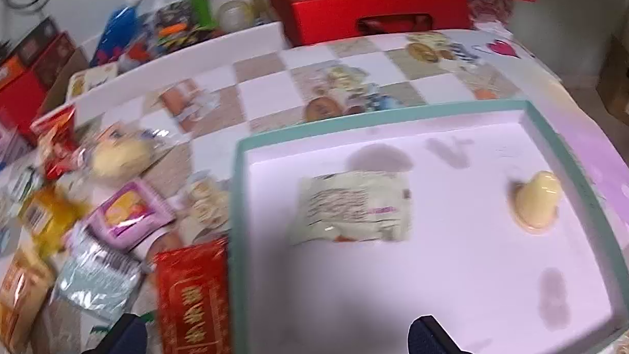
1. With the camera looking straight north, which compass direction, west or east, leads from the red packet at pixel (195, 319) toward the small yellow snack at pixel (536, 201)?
east
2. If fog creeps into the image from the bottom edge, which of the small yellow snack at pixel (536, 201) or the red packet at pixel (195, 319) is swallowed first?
the red packet
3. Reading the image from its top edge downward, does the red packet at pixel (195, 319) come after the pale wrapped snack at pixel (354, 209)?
yes
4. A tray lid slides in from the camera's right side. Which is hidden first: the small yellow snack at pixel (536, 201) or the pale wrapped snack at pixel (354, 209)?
the small yellow snack
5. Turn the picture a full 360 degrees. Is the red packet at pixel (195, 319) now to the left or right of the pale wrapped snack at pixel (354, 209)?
left
